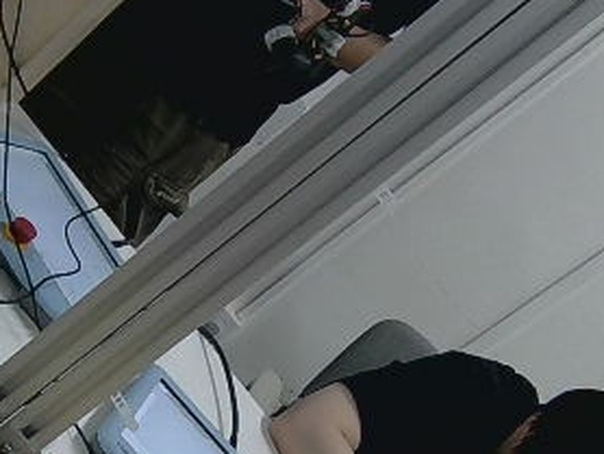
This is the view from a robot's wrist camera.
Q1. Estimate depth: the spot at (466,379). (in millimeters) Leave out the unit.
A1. 1452

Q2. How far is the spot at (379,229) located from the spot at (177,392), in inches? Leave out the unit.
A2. 58.8

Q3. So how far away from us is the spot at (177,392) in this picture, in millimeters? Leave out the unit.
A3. 1127

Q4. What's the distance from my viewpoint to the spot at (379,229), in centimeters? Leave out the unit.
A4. 257.1

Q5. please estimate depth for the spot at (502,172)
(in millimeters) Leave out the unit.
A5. 2498

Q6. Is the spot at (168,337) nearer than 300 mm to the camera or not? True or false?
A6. False

